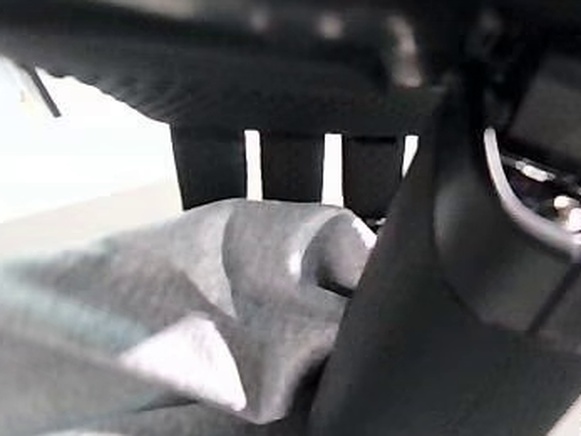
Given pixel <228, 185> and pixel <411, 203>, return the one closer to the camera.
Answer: pixel <411, 203>
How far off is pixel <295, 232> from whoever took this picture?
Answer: 3.5 inches
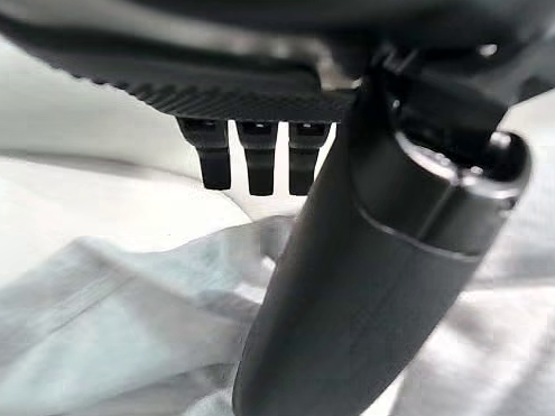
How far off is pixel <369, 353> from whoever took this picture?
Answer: 2.9 inches
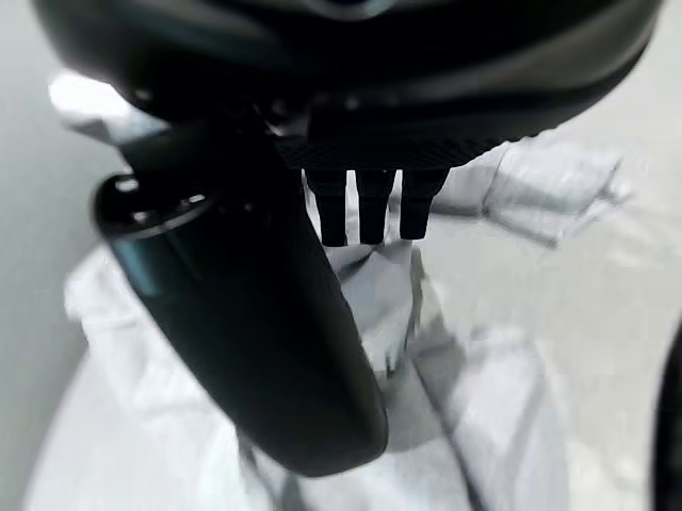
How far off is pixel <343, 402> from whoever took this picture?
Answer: 2.6 inches
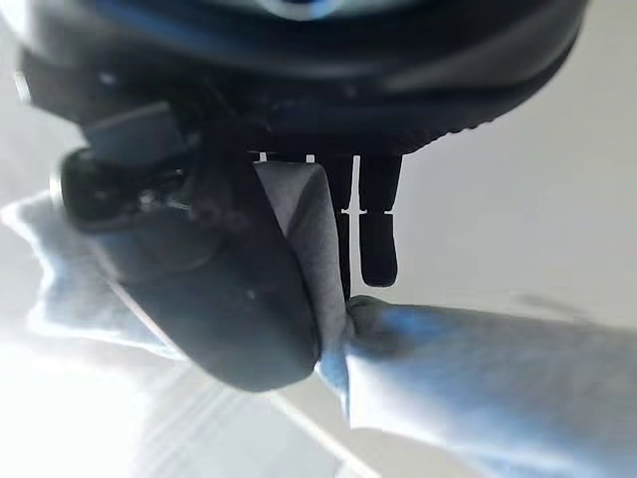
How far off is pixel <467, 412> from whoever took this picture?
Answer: 3.8 inches
